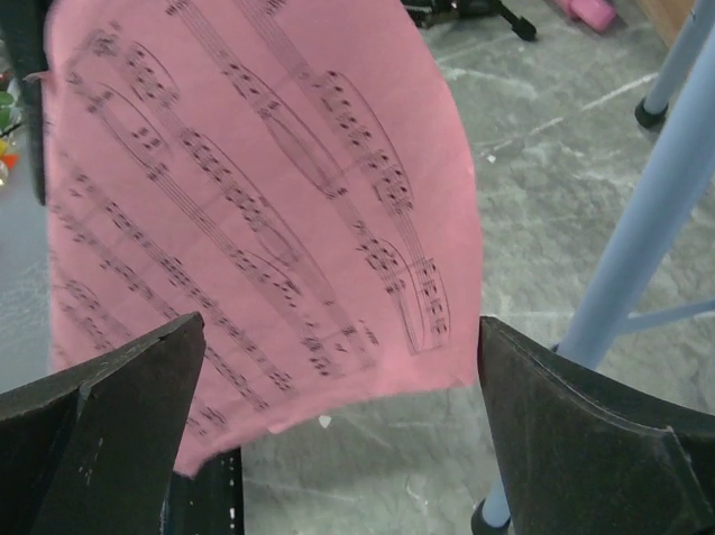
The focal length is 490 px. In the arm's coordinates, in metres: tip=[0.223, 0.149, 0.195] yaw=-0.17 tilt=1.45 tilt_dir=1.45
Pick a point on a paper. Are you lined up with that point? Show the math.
Paper: pixel (260, 171)
Where the gripper would land if lowered straight down: (477, 451)
Offset right in the picture: about -0.031 m
Offset up in the picture: about 0.071 m
Picture right, in the arm's axes = (cos(yaw), sin(yaw)) = (cos(-0.17), sin(-0.17)) = (0.986, -0.169)
Picture up, in the arm's axes = (-sin(yaw), cos(yaw)) = (0.169, 0.986)
Move = offset right * picture right + offset up * picture up = -0.031 * (0.986, -0.169) + 0.071 * (0.169, 0.986) = (-0.019, 0.075) m
Goal = tip + move = (0.223, 0.149) + (-0.019, 0.075) = (0.204, 0.224) m
Distance to move = sqrt((-0.019)^2 + 0.075^2) = 0.077 m
Lined up (within 0.02 m)? 0.077 >= 0.02, so no
